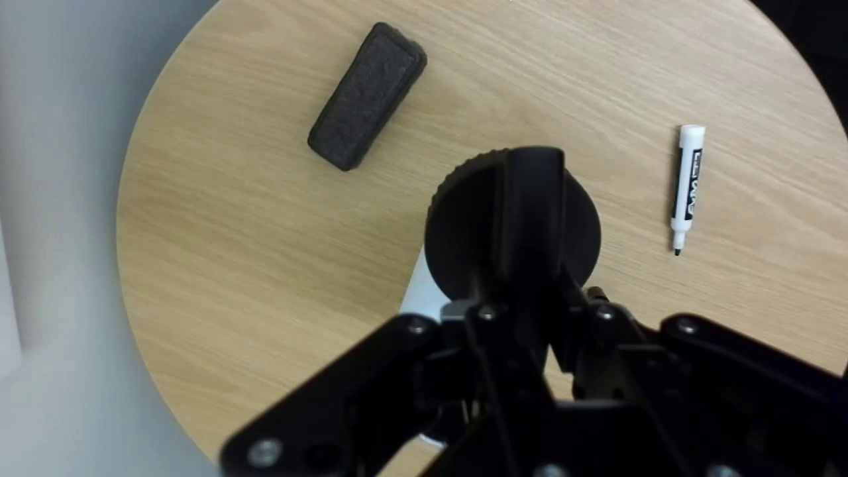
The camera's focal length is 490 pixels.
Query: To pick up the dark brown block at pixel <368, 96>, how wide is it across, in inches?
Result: 2.0in
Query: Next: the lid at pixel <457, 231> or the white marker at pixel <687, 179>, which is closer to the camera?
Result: the lid
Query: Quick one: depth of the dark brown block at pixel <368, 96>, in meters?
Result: 0.415m
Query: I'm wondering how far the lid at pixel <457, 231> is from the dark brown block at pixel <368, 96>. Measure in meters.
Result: 0.268m
